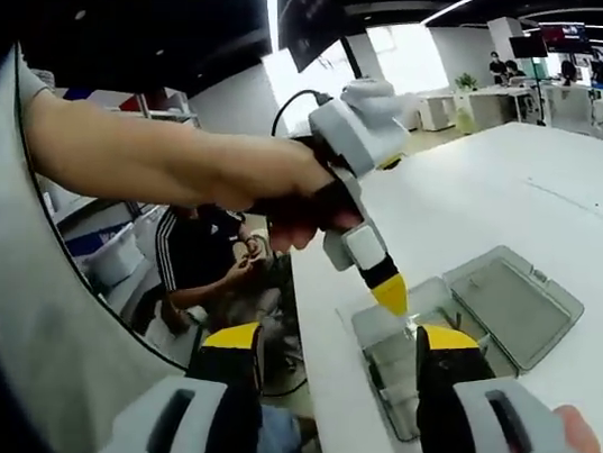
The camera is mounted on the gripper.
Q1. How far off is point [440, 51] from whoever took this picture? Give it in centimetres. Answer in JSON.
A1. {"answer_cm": 320.5}

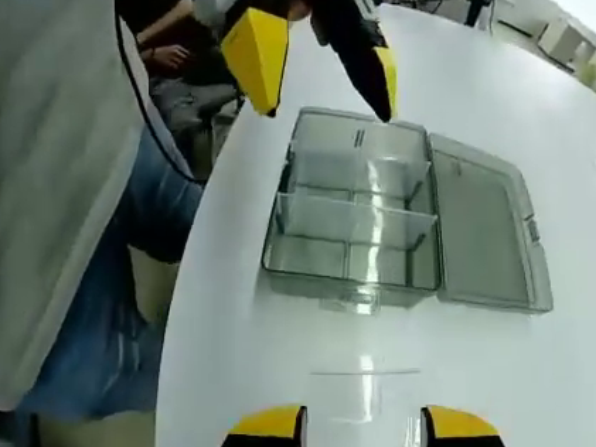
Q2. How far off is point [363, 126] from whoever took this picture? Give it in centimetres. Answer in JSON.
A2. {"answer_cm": 26.6}

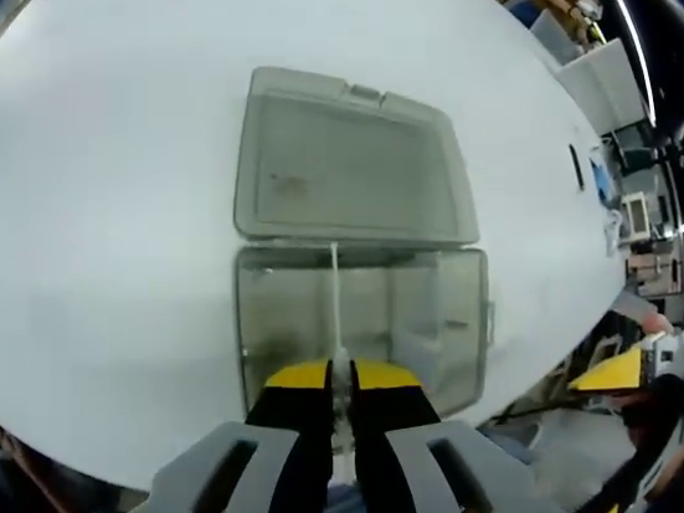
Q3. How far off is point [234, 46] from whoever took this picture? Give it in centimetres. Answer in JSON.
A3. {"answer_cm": 15.7}

